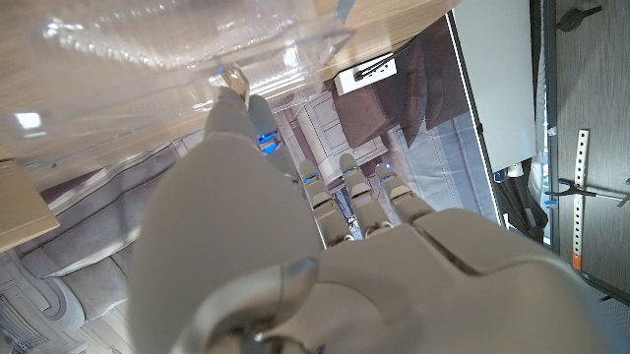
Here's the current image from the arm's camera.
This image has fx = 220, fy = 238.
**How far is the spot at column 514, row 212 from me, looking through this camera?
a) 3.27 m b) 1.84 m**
b)

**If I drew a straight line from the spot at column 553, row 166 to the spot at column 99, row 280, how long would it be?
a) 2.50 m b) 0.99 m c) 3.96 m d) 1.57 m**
a)

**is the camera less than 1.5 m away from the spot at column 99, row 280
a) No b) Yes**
b)

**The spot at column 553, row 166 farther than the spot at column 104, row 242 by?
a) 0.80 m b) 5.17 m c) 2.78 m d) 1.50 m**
a)

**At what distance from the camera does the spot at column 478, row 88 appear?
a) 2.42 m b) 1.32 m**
b)

